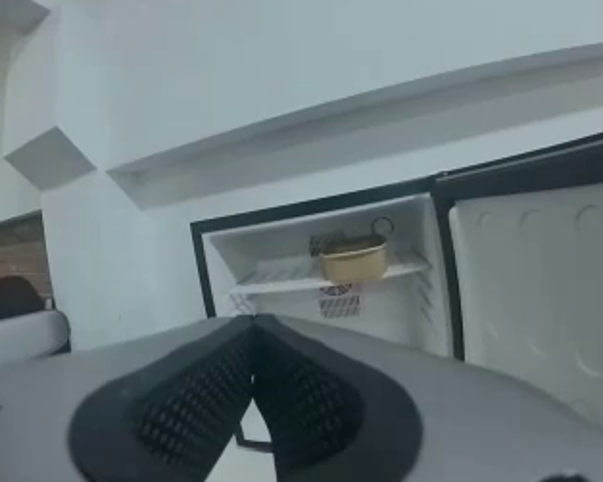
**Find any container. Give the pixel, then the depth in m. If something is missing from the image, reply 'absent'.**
<350, 260>, 0.46 metres

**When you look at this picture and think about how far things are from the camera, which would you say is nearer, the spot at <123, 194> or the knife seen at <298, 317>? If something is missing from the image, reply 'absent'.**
absent

